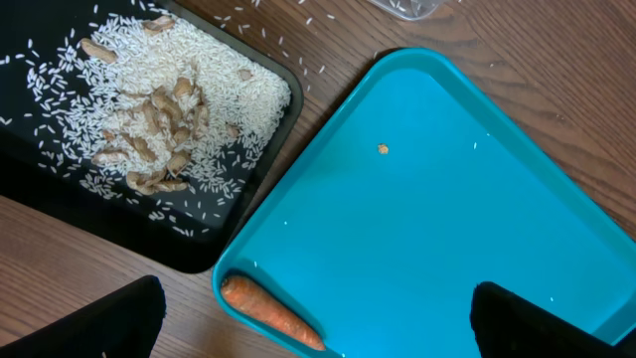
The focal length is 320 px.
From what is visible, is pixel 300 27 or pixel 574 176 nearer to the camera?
pixel 300 27

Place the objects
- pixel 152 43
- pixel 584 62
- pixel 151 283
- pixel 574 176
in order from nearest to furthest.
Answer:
pixel 151 283 < pixel 152 43 < pixel 584 62 < pixel 574 176

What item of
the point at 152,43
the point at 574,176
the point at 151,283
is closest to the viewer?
the point at 151,283

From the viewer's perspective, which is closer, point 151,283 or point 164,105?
point 151,283

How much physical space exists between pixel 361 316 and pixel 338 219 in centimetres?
11.4

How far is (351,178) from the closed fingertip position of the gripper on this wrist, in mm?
204

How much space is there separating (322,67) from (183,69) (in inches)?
4.39

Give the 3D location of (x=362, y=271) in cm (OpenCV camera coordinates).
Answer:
(4.3, 9.1, 32.2)

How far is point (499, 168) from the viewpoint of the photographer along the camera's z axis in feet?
0.993

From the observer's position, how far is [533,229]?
0.324 metres

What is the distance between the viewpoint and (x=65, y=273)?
0.301m

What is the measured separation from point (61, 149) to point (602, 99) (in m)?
0.482

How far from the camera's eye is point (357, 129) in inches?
11.10

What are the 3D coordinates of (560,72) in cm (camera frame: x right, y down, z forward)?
(21.6, -9.7, 28.5)

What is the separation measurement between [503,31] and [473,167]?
119 mm

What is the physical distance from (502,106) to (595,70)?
0.293 ft

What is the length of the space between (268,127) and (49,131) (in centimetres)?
18.0

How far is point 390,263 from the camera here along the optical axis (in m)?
0.321

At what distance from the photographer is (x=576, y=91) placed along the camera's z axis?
0.956 feet

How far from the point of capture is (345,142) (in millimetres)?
284

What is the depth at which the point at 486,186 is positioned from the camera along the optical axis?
0.307m

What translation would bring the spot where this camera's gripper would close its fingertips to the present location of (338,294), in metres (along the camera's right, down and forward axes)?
(0.021, 0.082, 0.232)

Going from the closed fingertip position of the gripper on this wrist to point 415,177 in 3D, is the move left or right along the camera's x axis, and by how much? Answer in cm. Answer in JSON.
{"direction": "right", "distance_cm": 9.0}

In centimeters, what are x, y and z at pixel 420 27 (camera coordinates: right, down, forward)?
(8.4, -12.7, 26.6)

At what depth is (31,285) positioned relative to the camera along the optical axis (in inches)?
11.87

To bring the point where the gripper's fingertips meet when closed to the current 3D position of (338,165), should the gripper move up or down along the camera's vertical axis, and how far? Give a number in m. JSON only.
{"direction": "up", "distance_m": 0.047}

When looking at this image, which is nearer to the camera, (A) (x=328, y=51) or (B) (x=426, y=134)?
(A) (x=328, y=51)
